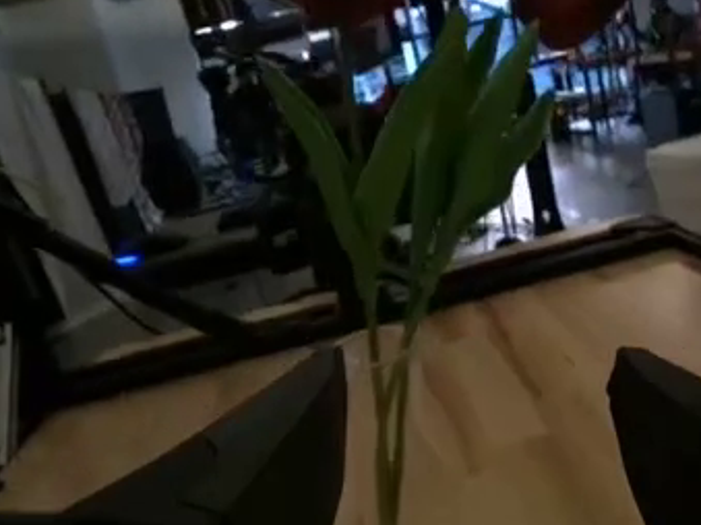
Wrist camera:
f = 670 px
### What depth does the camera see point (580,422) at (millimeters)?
459 millimeters

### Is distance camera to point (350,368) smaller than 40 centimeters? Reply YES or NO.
NO

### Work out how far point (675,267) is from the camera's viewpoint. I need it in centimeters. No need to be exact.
69 centimeters

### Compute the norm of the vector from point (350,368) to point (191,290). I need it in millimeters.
550 millimeters

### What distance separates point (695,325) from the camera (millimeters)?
551 millimeters

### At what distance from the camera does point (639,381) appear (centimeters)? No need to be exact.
9 centimeters

